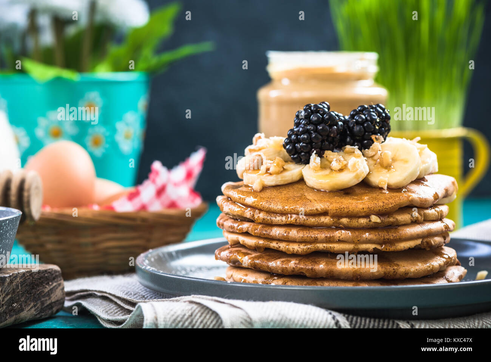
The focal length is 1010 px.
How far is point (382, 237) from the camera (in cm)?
49.2
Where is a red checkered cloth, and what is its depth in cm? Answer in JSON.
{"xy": [165, 188], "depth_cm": 65.3}
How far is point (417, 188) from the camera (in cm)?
51.2
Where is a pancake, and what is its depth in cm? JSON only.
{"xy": [343, 264], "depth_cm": 49.4}
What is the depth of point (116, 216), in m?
0.617
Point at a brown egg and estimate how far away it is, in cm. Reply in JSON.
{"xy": [65, 174], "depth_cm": 64.2}
